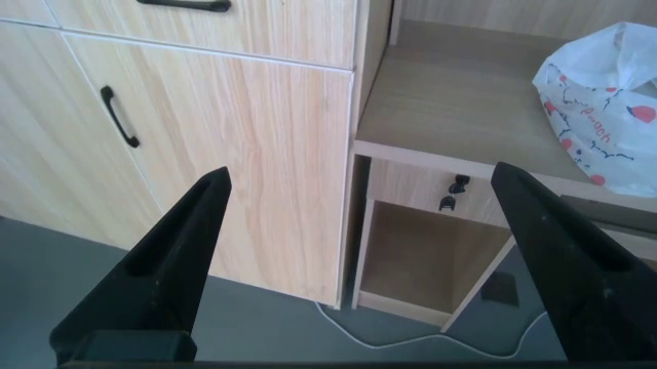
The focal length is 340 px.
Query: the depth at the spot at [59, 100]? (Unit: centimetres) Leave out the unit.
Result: 63.7
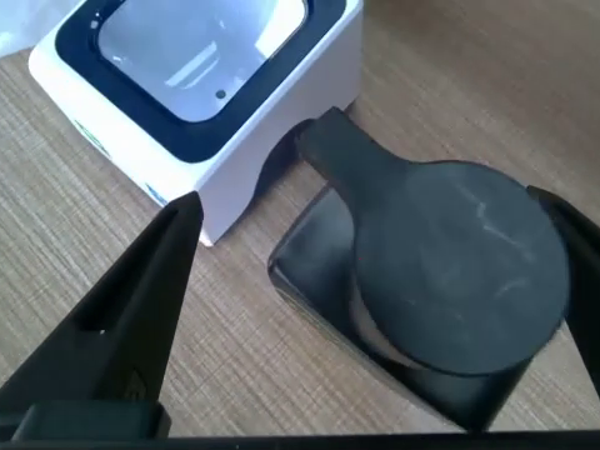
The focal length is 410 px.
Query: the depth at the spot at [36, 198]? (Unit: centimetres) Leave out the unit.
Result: 20.2
